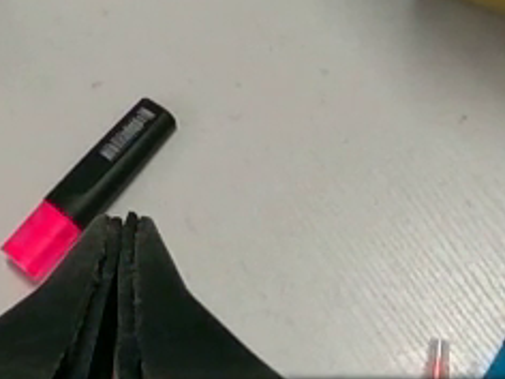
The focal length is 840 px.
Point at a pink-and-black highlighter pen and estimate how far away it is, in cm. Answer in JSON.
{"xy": [108, 168], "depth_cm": 40.9}
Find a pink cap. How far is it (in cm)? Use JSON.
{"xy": [46, 236], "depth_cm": 40.1}
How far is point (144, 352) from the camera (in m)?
0.085
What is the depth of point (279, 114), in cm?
41.2
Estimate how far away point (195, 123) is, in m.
0.425
